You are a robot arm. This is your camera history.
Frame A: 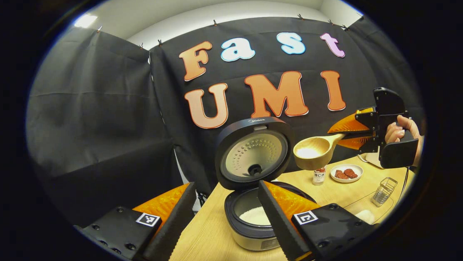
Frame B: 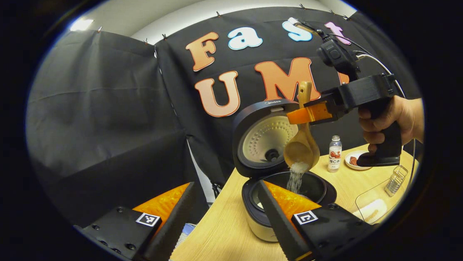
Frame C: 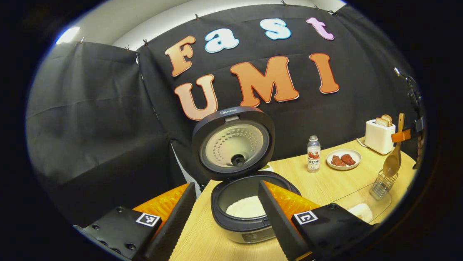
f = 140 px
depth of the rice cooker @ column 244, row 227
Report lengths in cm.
approximately 21.6 centimetres
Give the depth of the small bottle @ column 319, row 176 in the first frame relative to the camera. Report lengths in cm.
approximately 49.5 centimetres
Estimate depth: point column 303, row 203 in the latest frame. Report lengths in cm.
approximately 8.6 centimetres
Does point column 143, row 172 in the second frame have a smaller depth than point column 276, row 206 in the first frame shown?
no
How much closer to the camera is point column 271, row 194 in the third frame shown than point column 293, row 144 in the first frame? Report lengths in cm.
23.4 centimetres
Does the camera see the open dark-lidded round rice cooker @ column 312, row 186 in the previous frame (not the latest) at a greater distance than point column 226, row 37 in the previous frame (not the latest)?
no
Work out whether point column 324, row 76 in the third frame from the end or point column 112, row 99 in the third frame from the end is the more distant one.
point column 324, row 76 in the third frame from the end
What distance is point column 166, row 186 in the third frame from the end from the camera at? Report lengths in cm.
approximately 81.8 centimetres
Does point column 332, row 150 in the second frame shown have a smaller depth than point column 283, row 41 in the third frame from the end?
yes
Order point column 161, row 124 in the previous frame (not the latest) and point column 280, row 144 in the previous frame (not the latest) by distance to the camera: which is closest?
point column 280, row 144 in the previous frame (not the latest)
